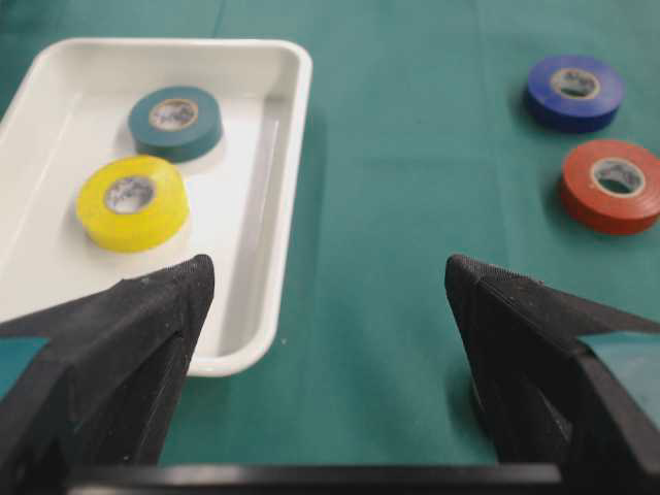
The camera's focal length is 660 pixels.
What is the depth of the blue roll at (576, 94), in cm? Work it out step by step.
True size ~ 7.2 cm
Edge pixels: (527, 84), (620, 103)
Apparent size = sqrt((620 - 527)**2 + (103 - 84)**2) = 95 px
Depth = focal length * true size / apparent size = 660 * 7.2 / 95 = 50.0 cm
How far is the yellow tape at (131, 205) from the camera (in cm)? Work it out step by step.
True size ~ 7.5 cm
Edge pixels: (80, 222), (184, 187)
Apparent size = sqrt((184 - 80)**2 + (222 - 187)**2) = 110 px
Depth = focal length * true size / apparent size = 660 * 7.5 / 110 = 45.0 cm
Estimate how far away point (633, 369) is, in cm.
9.2
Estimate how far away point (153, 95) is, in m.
0.535
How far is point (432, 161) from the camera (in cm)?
50.5
